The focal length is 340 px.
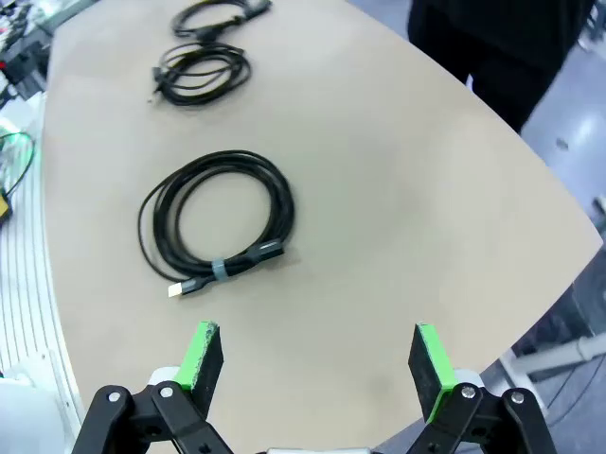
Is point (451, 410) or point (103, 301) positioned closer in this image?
point (451, 410)

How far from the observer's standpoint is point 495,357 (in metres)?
0.27

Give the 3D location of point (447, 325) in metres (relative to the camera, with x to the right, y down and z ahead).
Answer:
(0.129, 0.083, 0.284)

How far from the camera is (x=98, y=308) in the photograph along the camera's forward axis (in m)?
0.32

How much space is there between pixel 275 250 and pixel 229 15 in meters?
0.50

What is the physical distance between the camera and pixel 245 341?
0.966 feet

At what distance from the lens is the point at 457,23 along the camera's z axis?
527 mm

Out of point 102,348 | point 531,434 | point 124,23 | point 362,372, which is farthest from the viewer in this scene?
point 124,23

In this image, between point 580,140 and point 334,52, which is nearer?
point 334,52

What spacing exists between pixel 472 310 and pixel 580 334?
2.537 feet

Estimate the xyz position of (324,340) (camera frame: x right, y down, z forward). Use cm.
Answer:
(1.7, 9.3, 29.0)

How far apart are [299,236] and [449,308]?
0.16m

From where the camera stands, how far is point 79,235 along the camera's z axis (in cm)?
36.1

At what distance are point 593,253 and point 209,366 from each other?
412 mm

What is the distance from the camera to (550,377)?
95.2 cm

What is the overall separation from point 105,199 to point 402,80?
0.42 meters

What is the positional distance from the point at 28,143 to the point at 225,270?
2.660 feet

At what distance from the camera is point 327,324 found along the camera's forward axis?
296mm

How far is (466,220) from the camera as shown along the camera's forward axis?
32.6 centimetres

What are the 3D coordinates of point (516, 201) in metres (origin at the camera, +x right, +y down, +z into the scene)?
(0.236, -0.036, 0.330)

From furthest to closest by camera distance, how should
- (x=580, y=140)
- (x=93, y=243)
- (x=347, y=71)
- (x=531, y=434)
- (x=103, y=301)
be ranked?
(x=580, y=140) > (x=347, y=71) > (x=93, y=243) > (x=103, y=301) > (x=531, y=434)

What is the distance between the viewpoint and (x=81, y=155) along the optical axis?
421 mm

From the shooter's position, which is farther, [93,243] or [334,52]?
[334,52]
